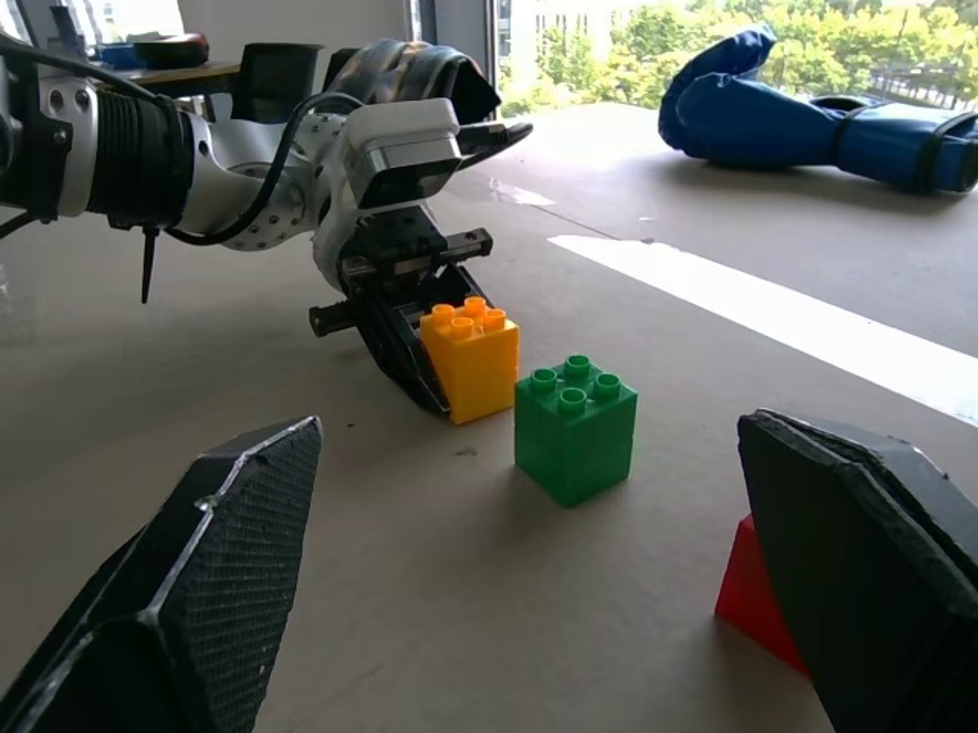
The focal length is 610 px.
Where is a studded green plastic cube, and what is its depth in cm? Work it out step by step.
Location: (575, 408)
Edge pixels: (515, 431), (633, 431)
Size in the image = 633 - 515 = 118 px
True size ≈ 4.2 cm
Distance = focal length × true size / size in the image = 610 × 4.2 / 118 = 21.7 cm
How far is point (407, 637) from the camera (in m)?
0.174
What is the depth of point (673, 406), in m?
0.261
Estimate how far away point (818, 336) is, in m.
0.303
